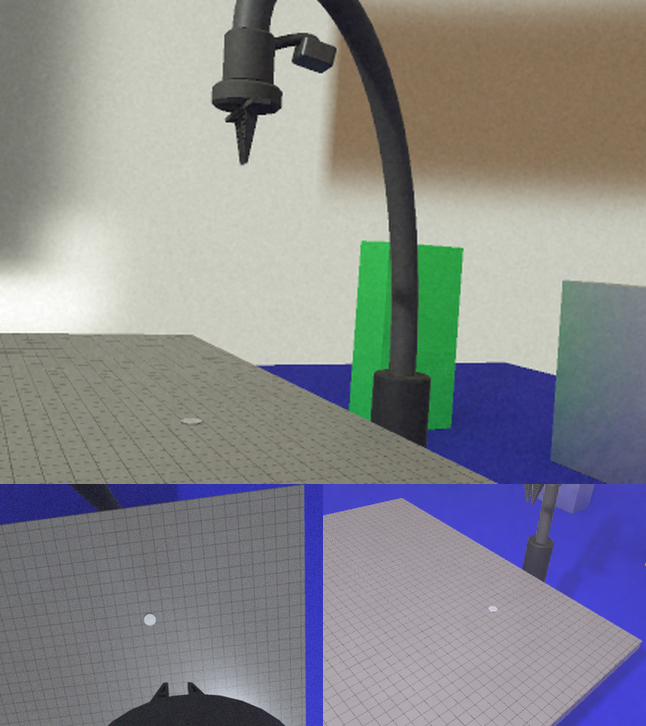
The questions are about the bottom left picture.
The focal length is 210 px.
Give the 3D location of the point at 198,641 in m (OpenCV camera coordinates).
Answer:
(0.076, 0.075, 0.438)

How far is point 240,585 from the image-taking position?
0.418 meters

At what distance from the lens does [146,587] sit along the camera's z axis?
41.7 cm

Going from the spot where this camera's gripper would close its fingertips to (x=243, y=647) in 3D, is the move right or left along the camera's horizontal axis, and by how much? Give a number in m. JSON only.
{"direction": "right", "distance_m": 0.160}

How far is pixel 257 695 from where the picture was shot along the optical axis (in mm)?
462

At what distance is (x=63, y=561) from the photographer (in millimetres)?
407

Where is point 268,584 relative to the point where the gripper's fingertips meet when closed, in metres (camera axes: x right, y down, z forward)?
(0.202, -0.091, 0.285)

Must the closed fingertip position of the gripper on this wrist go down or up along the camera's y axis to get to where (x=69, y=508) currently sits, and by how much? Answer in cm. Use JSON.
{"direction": "up", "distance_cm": 55.0}

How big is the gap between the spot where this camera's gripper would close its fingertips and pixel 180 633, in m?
0.302

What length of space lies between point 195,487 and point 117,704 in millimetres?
1061

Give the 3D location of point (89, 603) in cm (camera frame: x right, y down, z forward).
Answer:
(-14.3, -0.4, 42.2)

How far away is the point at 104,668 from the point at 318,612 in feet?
4.168

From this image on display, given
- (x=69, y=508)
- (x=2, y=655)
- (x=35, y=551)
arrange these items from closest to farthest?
(x=35, y=551) < (x=2, y=655) < (x=69, y=508)

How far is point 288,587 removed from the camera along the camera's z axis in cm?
42.0

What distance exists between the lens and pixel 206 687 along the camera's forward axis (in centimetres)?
45.7

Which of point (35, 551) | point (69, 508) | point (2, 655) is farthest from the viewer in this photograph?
point (69, 508)

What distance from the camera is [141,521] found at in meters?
0.395

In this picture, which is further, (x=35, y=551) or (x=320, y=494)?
(x=320, y=494)

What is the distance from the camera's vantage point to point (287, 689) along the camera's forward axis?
1.507 ft

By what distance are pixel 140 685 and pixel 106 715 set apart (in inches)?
4.09

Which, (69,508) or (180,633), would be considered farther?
(69,508)

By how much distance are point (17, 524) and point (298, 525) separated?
0.527 meters

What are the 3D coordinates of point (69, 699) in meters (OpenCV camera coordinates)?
(-0.199, 0.204, 0.459)

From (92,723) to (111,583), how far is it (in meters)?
0.315

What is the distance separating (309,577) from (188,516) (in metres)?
1.092

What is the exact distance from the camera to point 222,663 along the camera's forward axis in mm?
447

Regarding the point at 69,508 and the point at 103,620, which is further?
the point at 69,508
